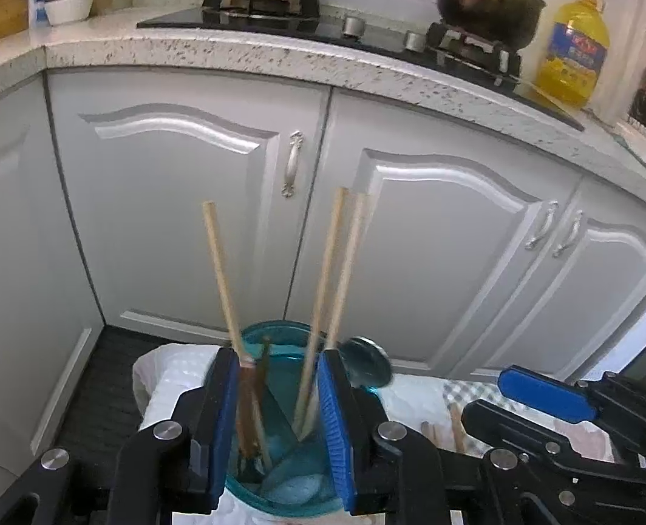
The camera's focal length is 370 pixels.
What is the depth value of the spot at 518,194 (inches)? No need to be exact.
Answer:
22 inches
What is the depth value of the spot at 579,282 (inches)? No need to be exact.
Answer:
27 inches
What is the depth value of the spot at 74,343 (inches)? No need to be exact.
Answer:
28 inches
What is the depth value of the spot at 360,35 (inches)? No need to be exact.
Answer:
20 inches
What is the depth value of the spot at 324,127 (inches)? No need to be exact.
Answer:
20 inches
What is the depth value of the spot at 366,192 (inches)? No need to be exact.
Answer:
23 inches
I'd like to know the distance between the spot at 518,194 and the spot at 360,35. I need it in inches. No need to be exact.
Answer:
14 inches
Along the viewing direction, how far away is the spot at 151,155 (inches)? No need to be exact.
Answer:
21 inches
